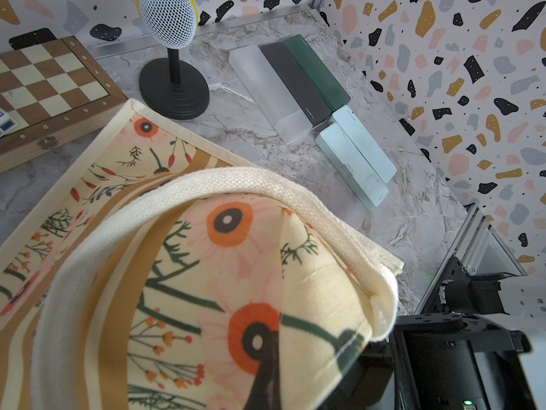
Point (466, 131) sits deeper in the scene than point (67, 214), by 29.4 cm.
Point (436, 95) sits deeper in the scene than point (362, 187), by 10.7 cm.
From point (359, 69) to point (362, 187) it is 36.8 cm.
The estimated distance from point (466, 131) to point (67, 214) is 84.5 cm.
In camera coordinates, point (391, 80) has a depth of 65.9 cm.
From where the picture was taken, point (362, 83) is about 64.4 cm away.
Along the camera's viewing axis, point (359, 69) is 65.6 cm out.
